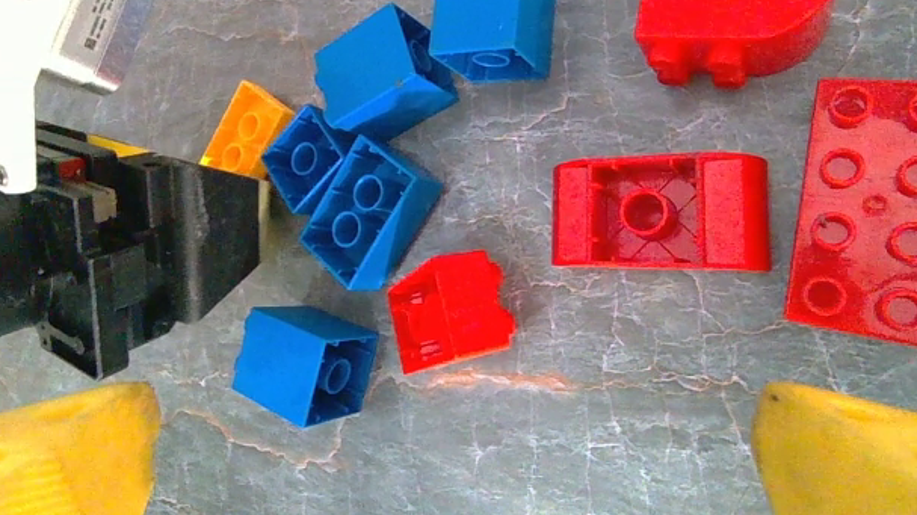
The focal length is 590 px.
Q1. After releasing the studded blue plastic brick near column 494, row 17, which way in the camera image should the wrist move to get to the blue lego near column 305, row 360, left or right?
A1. Left

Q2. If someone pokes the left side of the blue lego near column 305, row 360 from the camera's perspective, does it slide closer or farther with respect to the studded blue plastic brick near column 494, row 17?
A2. Closer

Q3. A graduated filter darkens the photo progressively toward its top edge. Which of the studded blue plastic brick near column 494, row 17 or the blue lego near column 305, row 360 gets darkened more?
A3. The studded blue plastic brick

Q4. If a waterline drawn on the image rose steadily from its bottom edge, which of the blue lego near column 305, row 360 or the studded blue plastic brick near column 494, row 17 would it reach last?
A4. The studded blue plastic brick

